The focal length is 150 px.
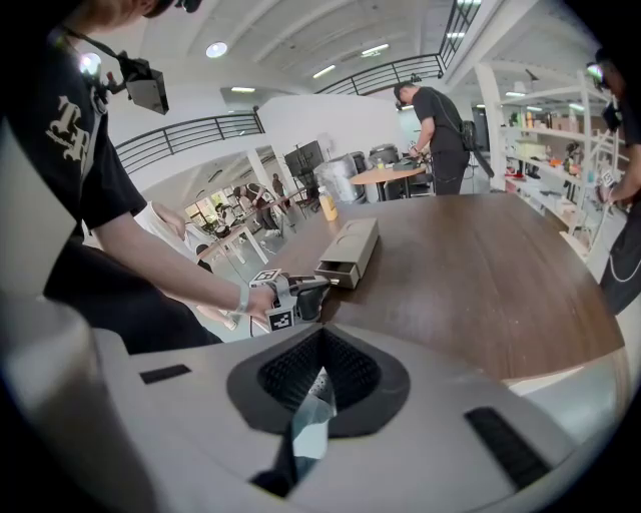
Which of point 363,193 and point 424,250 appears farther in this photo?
point 363,193

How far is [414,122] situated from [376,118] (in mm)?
2518

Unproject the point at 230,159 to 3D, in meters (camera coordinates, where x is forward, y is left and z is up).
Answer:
(3.825, 2.828, 2.835)

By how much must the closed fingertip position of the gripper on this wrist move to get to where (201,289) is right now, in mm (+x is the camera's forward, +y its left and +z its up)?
(126, 217, -16)

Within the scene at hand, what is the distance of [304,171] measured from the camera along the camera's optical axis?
365.6cm

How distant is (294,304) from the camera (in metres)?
0.290

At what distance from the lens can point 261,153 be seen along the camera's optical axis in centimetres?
485.2

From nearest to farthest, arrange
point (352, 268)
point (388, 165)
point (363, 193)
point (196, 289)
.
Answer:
point (196, 289), point (352, 268), point (388, 165), point (363, 193)

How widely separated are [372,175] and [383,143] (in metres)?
2.120

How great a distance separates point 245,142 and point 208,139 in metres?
1.091

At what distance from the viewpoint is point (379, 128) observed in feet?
9.150

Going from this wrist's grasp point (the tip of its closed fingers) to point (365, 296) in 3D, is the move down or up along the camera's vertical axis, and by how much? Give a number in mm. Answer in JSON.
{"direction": "down", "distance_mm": 58}

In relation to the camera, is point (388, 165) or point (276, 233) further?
point (276, 233)

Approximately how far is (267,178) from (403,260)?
5.044 meters

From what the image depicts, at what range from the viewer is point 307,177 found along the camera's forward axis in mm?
3728

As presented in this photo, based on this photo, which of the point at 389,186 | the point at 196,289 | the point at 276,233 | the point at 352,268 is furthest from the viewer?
the point at 276,233

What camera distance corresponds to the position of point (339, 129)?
3.189 m

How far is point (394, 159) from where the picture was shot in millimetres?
2600

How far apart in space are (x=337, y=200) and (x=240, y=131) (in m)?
3.955

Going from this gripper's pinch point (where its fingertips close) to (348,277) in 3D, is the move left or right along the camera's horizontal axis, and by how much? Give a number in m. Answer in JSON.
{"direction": "right", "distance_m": 0.070}

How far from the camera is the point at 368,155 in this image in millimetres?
3327

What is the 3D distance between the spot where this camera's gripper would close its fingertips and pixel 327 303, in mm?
294

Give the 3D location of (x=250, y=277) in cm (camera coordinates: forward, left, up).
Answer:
(225.1, 113.7, -40.4)

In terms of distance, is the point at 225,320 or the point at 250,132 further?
the point at 250,132

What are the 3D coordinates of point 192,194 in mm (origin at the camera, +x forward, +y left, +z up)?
(4650, 5089, 2228)

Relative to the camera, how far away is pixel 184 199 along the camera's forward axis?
4.477 meters

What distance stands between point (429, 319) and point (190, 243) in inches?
81.07
